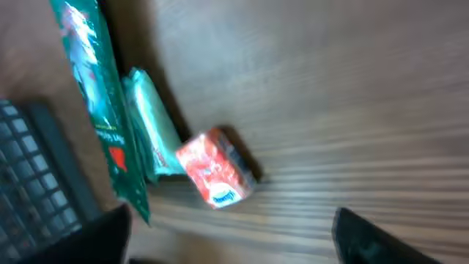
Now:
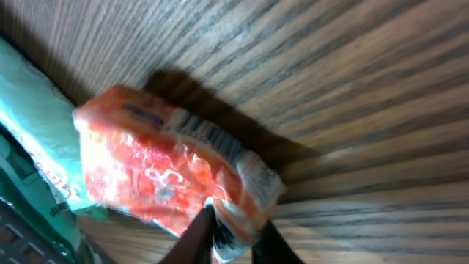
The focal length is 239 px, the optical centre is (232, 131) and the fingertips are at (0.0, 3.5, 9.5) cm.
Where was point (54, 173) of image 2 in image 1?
[160, 154]
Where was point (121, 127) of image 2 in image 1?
[214, 145]
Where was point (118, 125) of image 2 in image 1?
[214, 143]
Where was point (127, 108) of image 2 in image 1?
[219, 138]
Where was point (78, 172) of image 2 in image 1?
[172, 157]
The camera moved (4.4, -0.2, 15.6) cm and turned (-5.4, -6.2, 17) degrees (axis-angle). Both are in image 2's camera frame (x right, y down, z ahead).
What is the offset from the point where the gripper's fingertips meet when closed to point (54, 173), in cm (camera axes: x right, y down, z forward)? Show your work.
In image 1: (160, 154)
Lens distortion: small
Without the rotation = (160, 154) rotated by (5.4, 6.2, -17) degrees = (194, 147)
Disparity in x = 194 - 54 = 140 px
Pixels from centre = 194 - 232 = -38 px
Depth = (focal length × move right - pixels from centre × move ahead) / disparity = (239 × 4.4 - (-38) × 15.6) / 140 = (1051.6 - (-592.8)) / 140 = 1644.4 / 140 = 11.7 cm
Right of the camera = (x - centre x) × depth / focal length = (54 - 232) × 11.7 / 239 = -8.7 cm
Down from the camera = (y - centre y) × depth / focal length = (173 - 131) × 11.7 / 239 = 2.1 cm
From the fingertips = (right, down, depth) - fingertips = (-8.7, 2.1, 11.7) - (0.0, 3.5, 9.5) = (-8.7, -1.4, 2.2) cm
If I closed now, would that point be between the fingertips? no
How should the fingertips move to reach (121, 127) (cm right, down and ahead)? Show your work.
In image 1: (214, 145)
Lens distortion: small
Without the rotation = (214, 145) rotated by (5.4, 6.2, -17) degrees = (241, 124)
Disparity in x = 241 - 121 = 120 px
Pixels from centre = 241 - 232 = 9 px
Depth = (focal length × move right - pixels from centre × move ahead) / disparity = (239 × 4.4 - 9 × 15.6) / 120 = (1051.6 - 140.4) / 120 = 911.2 / 120 = 7.6 cm
Right of the camera = (x - centre x) × depth / focal length = (121 - 232) × 7.6 / 239 = -3.5 cm
Down from the camera = (y - centre y) × depth / focal length = (127 - 131) × 7.6 / 239 = -0.1 cm
From the fingertips = (right, down, depth) - fingertips = (-3.5, -0.1, 7.6) - (0.0, 3.5, 9.5) = (-3.5, -3.6, -1.9) cm
If I closed now, would that point be between the fingertips? no
